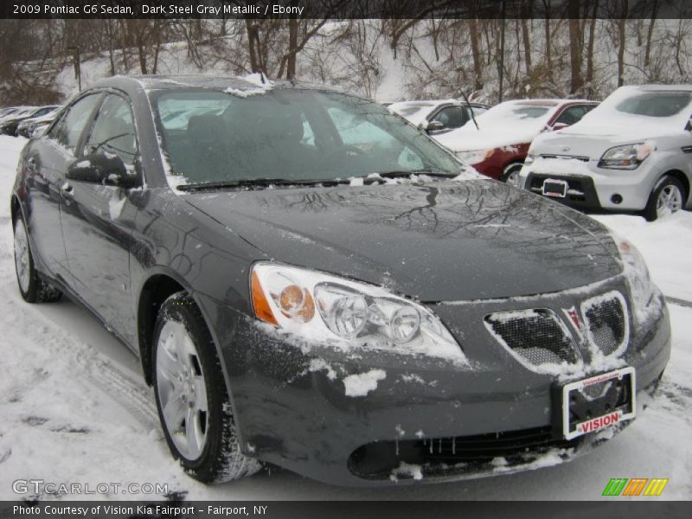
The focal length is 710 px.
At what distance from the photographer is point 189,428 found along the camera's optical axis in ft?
8.44

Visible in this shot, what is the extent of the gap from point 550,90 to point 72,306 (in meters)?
23.3

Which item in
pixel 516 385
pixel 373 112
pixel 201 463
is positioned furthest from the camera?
pixel 373 112

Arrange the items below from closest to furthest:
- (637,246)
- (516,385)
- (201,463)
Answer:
(516,385) → (201,463) → (637,246)

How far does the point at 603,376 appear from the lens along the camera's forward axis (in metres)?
2.21

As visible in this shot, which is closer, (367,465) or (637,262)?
(367,465)

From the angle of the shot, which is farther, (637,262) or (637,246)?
(637,246)

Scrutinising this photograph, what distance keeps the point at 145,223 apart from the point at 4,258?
3.82 metres

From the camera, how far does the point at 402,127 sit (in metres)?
3.98

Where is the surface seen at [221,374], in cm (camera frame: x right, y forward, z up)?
(-41, 234, -38)

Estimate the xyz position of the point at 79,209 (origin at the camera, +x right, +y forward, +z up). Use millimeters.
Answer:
(-1335, 3562, 249)

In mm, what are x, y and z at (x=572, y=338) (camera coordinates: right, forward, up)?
(702, 2211, -246)

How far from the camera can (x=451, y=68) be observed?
3403cm

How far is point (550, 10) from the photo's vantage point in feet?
103

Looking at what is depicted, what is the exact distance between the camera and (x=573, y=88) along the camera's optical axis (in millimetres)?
25609

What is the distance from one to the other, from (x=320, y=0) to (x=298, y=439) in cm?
2654

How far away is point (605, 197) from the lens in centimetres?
737

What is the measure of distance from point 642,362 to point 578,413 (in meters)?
0.37

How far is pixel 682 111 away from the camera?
26.9 feet

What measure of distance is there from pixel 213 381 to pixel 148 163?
113cm

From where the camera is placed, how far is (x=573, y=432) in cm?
217

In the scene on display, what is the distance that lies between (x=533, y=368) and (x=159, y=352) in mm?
1425
